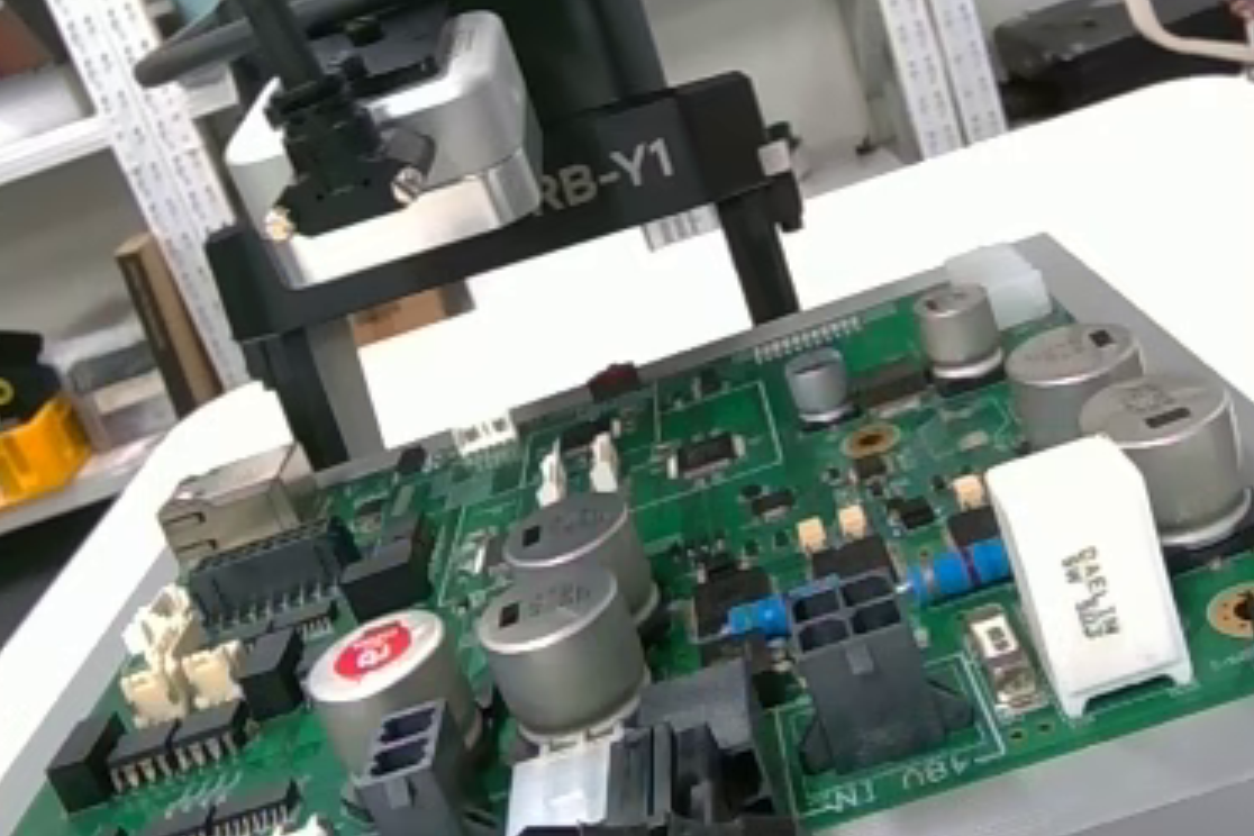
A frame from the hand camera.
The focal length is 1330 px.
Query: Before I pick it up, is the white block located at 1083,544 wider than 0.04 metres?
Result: no
